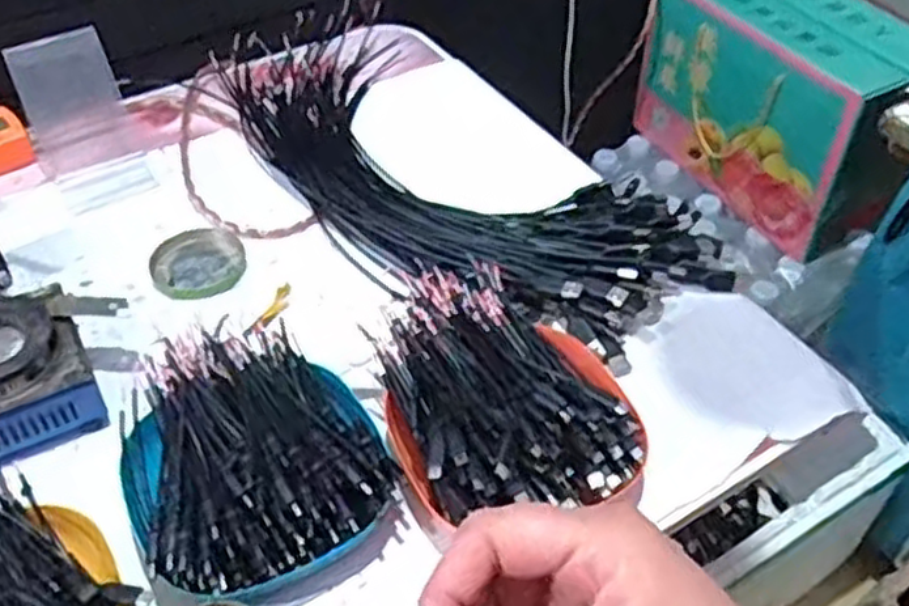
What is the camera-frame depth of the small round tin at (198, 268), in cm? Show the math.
Edges: (148, 263), (247, 263)
True size across the view ~ 7.2 cm
Size in the image = 247 - 148 = 99 px
Focal length ~ 910 px
Depth = focal length * true size / size in the image = 910 * 7.2 / 99 = 66.2 cm
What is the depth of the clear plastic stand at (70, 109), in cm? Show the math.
Edges: (50, 37), (109, 204)
True size across the view ~ 13.9 cm
Size in the image = sqrt((109 - 50)**2 + (204 - 37)**2) = 177 px
Depth = focal length * true size / size in the image = 910 * 13.9 / 177 = 71.5 cm
